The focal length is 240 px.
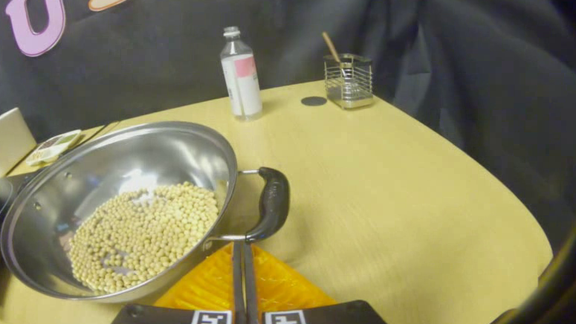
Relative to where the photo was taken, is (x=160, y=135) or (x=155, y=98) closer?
(x=160, y=135)

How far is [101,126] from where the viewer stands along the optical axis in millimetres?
513

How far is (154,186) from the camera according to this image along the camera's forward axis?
27.3 cm

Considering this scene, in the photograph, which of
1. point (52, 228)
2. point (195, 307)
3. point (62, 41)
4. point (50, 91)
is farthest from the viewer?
point (50, 91)

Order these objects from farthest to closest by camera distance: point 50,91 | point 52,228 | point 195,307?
1. point 50,91
2. point 52,228
3. point 195,307

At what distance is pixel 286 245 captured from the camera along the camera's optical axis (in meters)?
0.207

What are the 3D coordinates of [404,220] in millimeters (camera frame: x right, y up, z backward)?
(121, -68, -218)

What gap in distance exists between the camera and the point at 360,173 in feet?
0.942

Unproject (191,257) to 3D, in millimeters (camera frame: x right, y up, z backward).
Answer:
(-53, -65, -122)

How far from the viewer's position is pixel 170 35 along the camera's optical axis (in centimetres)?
43.9

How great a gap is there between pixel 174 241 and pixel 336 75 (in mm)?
415

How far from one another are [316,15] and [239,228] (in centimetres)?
57.5

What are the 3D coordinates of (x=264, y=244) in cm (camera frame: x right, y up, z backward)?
(-1.8, -8.6, -21.0)

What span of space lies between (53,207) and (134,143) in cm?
16.1

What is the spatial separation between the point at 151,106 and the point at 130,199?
0.395 metres

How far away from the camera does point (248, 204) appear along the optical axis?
25.3 centimetres

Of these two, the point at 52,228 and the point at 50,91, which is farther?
the point at 50,91

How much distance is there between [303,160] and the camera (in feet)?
1.052

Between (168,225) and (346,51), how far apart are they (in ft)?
2.045

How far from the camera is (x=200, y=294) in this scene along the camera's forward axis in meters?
0.083

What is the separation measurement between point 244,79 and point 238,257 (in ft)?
1.181

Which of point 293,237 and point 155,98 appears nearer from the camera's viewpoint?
point 293,237

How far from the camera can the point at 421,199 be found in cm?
23.8
